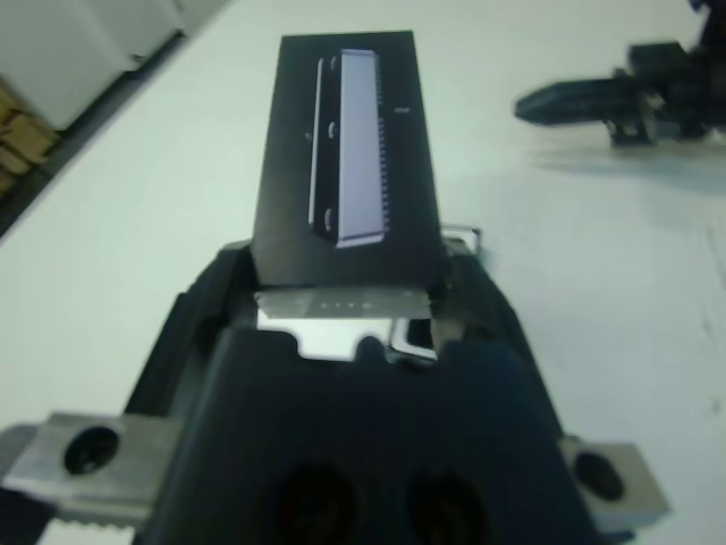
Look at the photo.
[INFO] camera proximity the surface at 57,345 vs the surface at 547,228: surface at 547,228
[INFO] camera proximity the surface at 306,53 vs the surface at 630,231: surface at 306,53
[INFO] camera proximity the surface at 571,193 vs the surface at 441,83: surface at 571,193
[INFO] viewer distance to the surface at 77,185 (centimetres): 46.1
